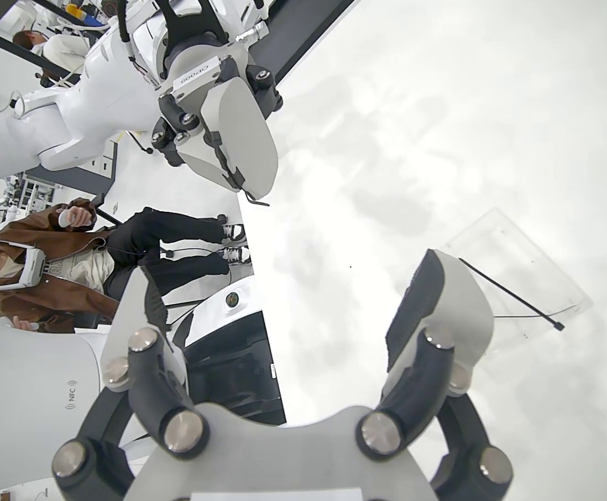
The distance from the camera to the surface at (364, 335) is 30.0 cm.
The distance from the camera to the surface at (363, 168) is 33.3 cm.
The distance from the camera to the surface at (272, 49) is 84.7 cm.
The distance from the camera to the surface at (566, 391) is 19.5 cm.
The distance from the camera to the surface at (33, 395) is 31.1 cm.
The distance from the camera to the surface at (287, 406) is 34.3 cm.
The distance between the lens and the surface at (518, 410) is 21.2 cm.
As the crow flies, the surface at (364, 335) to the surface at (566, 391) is 17.0 cm.
